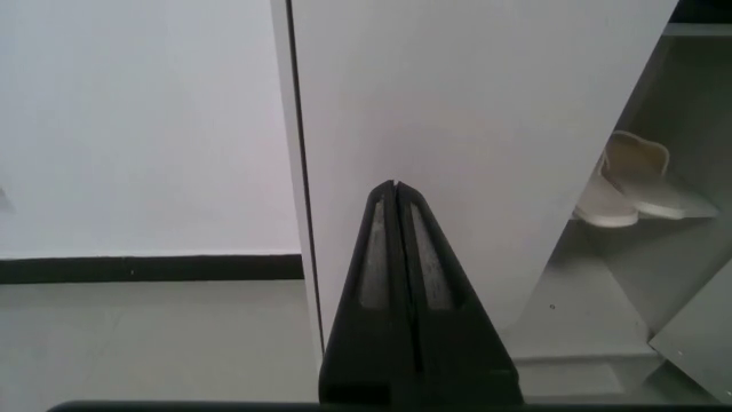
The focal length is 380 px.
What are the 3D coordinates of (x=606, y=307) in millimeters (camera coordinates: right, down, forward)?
(339, 136, 523)

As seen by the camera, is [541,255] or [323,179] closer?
[323,179]

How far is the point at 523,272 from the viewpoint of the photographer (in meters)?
0.346

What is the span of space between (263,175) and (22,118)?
1.021 ft

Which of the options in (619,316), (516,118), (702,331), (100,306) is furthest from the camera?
(100,306)

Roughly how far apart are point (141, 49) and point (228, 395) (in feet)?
1.544

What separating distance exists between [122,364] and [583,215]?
26.15 inches

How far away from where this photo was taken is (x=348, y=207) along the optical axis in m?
0.275

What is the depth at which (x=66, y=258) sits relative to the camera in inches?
25.06

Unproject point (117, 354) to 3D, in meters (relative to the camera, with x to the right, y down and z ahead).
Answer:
(-0.387, 0.225, 0.583)

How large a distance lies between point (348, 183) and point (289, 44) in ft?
0.322

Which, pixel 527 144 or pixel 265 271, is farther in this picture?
pixel 265 271

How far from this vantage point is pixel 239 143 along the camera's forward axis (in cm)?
51.6

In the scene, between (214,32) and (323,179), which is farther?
(214,32)

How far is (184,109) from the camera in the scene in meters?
0.483

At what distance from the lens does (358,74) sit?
0.705 feet

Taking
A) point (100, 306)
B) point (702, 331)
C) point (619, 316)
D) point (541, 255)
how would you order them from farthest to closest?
1. point (100, 306)
2. point (619, 316)
3. point (702, 331)
4. point (541, 255)

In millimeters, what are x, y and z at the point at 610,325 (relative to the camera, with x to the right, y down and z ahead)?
(331, 155, 503)

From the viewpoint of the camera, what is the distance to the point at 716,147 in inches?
15.91

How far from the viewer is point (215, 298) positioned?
0.653m

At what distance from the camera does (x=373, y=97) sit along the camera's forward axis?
8.84 inches

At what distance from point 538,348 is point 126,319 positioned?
637 millimetres

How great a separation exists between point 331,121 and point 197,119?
334 millimetres
